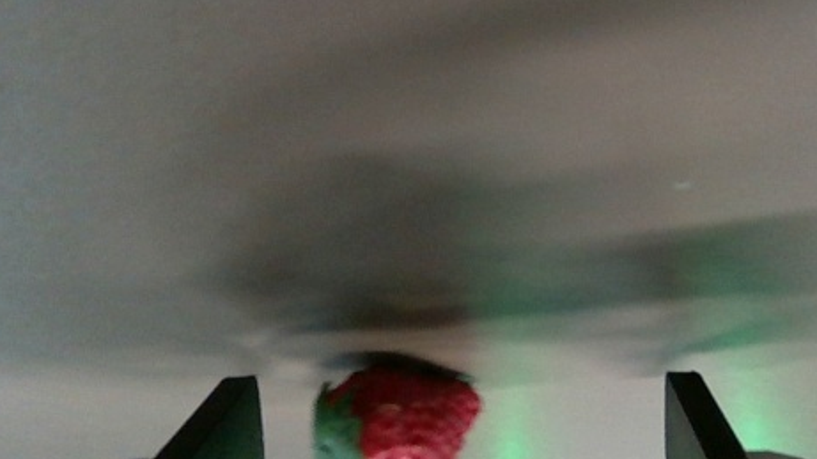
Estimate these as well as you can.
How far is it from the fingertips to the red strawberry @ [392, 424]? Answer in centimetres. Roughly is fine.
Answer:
3 cm
